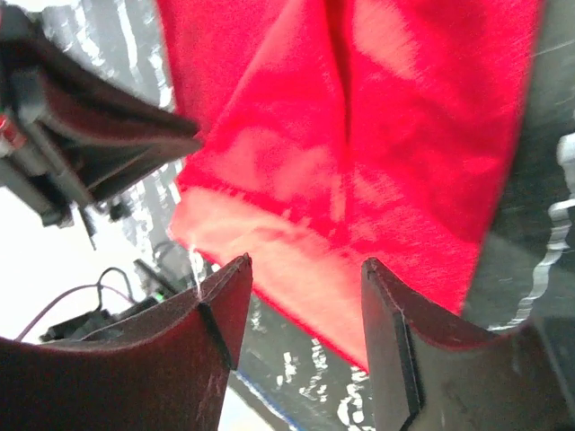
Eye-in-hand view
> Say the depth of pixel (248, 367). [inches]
17.5
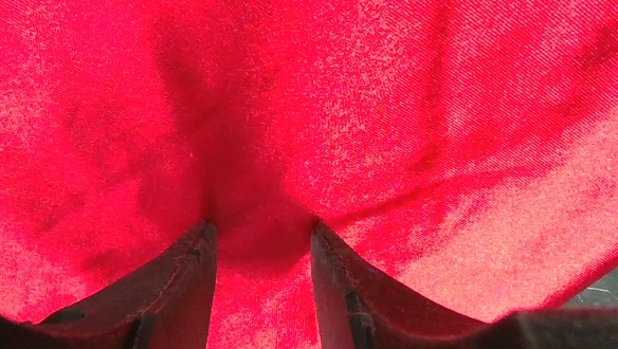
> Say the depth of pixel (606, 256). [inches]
6.5
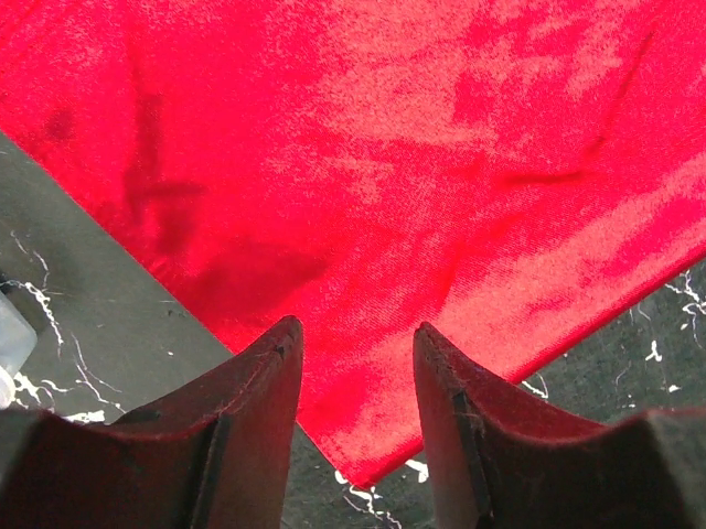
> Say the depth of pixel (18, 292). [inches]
6.8
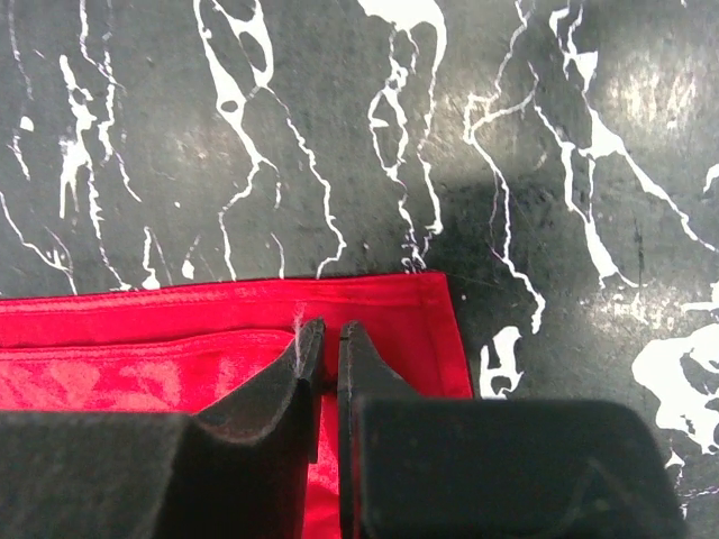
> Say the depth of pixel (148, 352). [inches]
8.1
